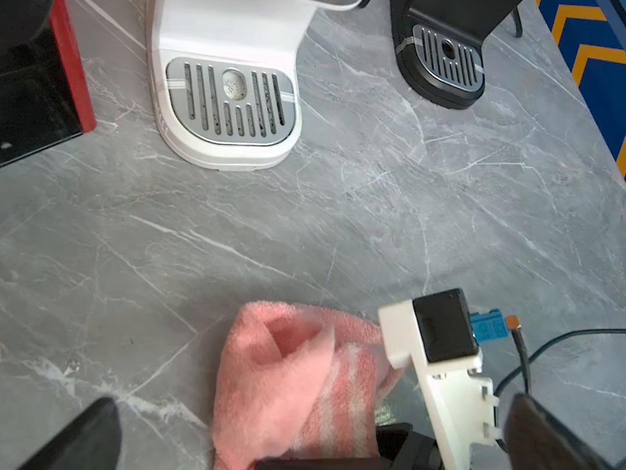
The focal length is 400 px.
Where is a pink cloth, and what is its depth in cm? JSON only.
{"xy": [307, 374], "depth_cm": 23.0}
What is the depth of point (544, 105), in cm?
56.4
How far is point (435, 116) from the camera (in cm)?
44.9
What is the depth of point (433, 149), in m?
0.427
